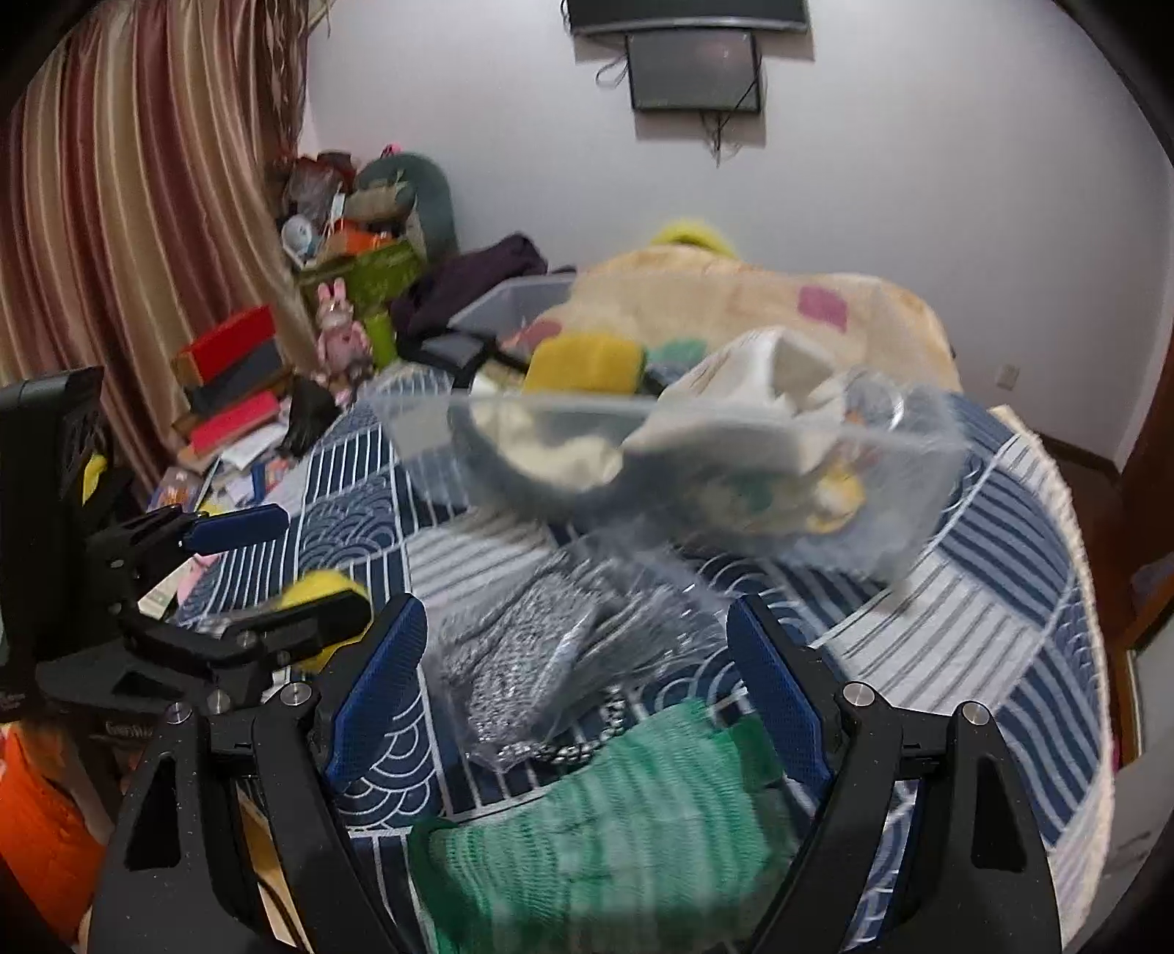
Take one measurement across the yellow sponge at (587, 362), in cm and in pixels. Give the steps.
Real size ≈ 5.6 cm
Opposite edges: (530, 361), (643, 364)
Size in pixels = √((643 - 530)² + (364 - 361)²) = 113 px
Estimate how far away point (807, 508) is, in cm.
14.5
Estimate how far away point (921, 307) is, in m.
0.573
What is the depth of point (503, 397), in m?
0.166
